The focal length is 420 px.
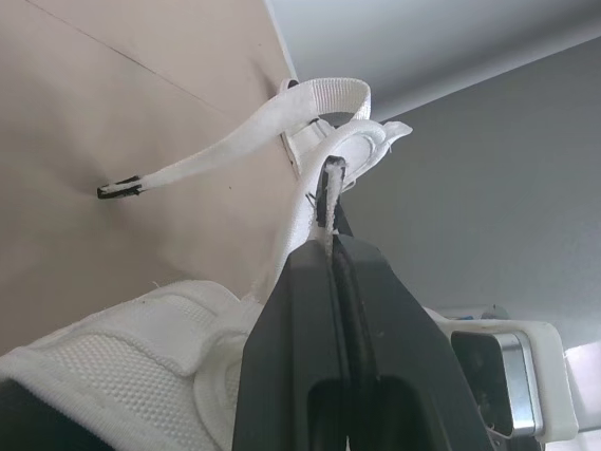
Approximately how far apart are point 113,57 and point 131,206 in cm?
9.7

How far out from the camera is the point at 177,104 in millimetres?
281

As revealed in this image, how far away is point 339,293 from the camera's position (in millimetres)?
73

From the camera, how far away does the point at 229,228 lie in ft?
0.916

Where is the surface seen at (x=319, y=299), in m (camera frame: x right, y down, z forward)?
(0.003, 0.012, 0.069)

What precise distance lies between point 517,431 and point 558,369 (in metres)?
0.030

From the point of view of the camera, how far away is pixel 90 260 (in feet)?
0.494

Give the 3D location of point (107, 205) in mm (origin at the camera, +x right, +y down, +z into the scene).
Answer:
(-81, -9, 172)

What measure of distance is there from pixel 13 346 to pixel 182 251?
10.7cm

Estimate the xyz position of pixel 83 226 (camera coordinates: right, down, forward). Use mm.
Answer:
(-82, 0, 154)

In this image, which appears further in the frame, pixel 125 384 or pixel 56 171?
pixel 56 171

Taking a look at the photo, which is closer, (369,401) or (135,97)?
(369,401)

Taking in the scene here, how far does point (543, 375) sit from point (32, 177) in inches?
8.00

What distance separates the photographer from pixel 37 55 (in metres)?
0.169

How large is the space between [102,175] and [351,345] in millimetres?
152

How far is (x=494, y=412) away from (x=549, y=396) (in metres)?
0.023

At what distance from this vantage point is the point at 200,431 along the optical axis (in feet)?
0.281

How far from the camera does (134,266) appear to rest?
0.567ft

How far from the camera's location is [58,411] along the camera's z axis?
0.258ft

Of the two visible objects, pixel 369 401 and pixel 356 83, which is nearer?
pixel 369 401

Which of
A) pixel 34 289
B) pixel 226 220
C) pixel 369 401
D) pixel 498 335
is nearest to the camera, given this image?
pixel 369 401

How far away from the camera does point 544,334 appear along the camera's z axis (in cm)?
16.5

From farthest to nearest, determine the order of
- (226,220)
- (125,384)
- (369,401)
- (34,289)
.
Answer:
(226,220) → (34,289) → (125,384) → (369,401)
